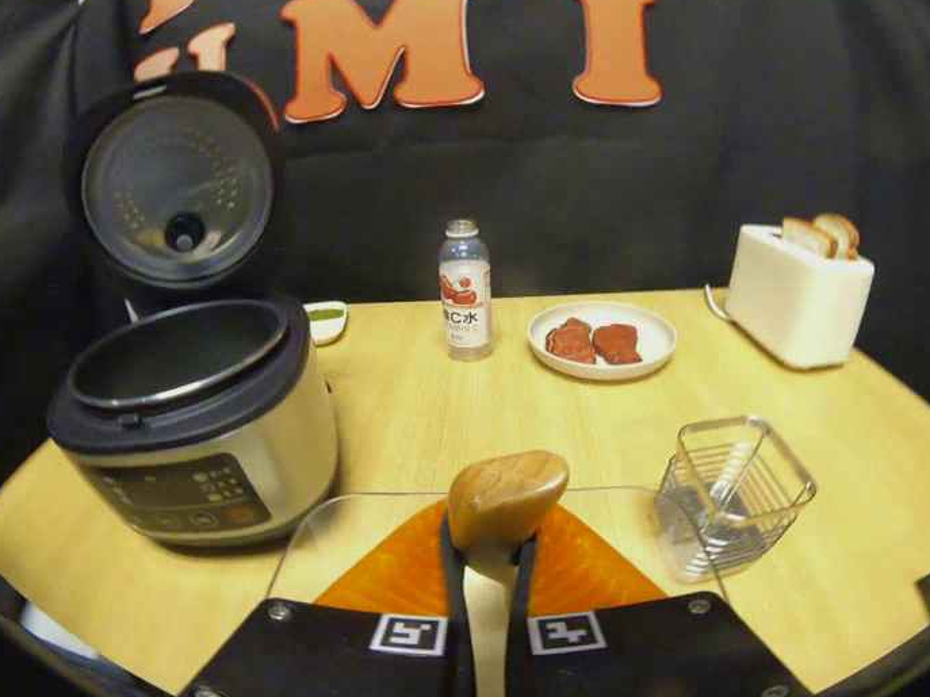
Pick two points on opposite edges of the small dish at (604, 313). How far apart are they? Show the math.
Physical size ≈ 21.0 cm
Opposite edges: (528, 341), (676, 341)
Apparent size = 676 - 528 = 148 px
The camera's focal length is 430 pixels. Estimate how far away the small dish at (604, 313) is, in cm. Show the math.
Depth = focal length · physical size / apparent size = 430 · 21.0 / 148 = 61.0 cm
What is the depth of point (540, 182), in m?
0.726
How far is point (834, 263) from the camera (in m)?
0.385
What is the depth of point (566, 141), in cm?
69.2
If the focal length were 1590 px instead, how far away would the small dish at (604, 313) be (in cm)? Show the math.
Depth = focal length · physical size / apparent size = 1590 · 21.0 / 148 = 225.6 cm
